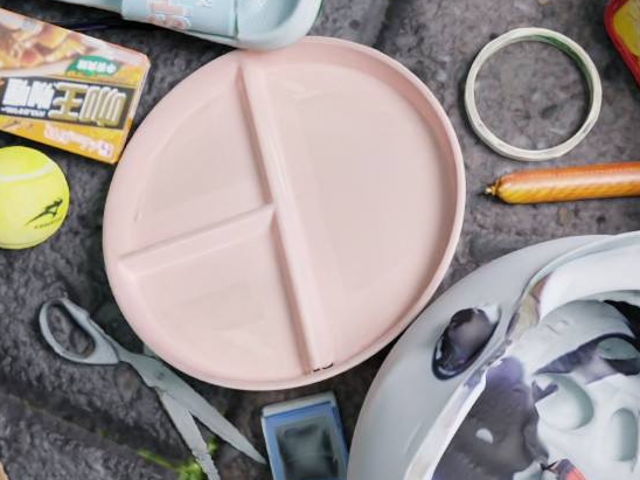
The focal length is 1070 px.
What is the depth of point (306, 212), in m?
0.640
